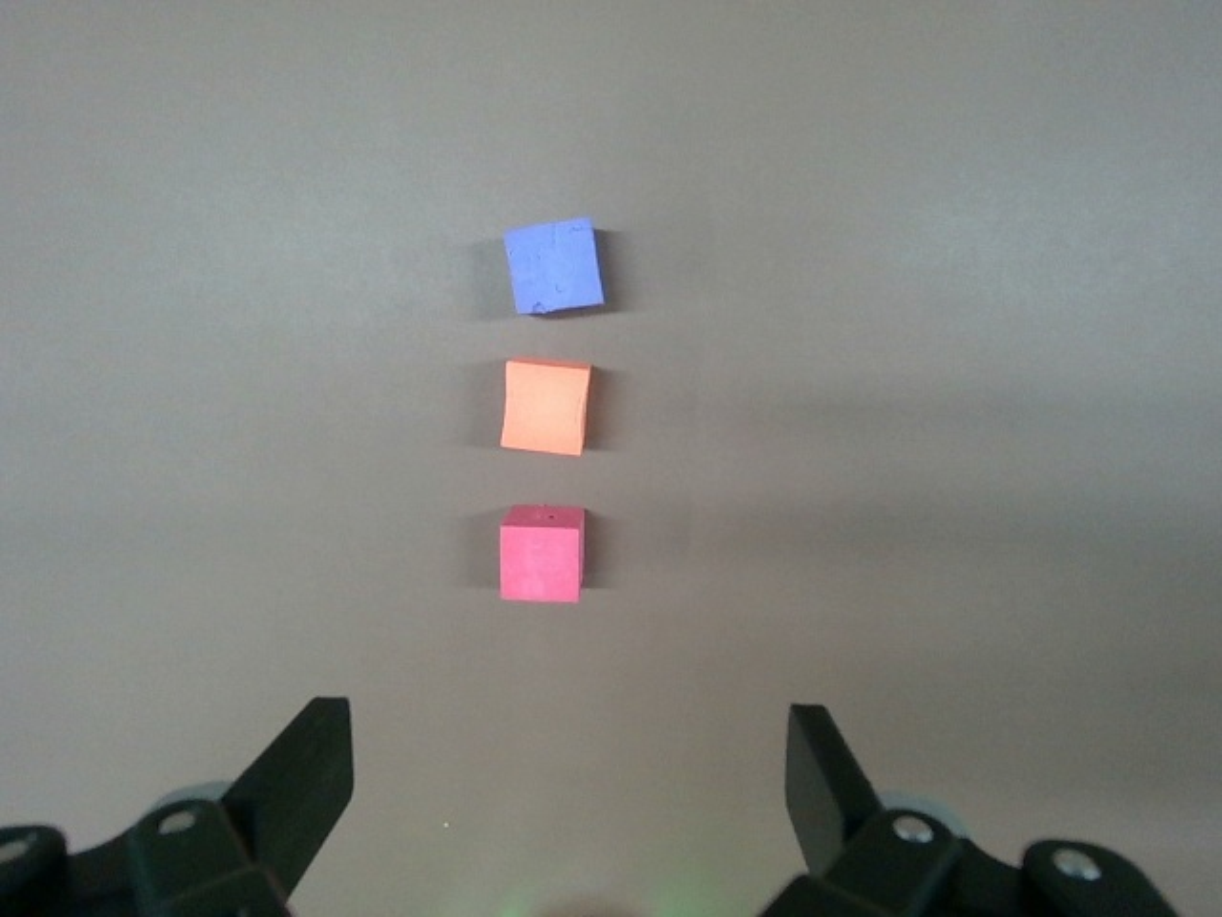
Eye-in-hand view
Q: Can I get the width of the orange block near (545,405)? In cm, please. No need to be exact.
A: The breadth of the orange block near (545,405) is about 6 cm.
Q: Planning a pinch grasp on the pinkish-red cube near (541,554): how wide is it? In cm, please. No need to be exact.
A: Edge to edge, the pinkish-red cube near (541,554) spans 6 cm.
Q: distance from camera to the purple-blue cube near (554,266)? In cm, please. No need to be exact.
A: The purple-blue cube near (554,266) sits 52 cm from the camera.
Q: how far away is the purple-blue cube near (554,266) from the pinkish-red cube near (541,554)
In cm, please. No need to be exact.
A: Going straight from the pinkish-red cube near (541,554) to the purple-blue cube near (554,266) covers 21 cm.
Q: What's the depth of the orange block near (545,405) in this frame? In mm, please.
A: In camera coordinates, the orange block near (545,405) has a depth of 538 mm.
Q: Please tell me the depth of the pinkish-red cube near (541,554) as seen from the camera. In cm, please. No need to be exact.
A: Along the camera's viewing axis, the pinkish-red cube near (541,554) is 56 cm out.
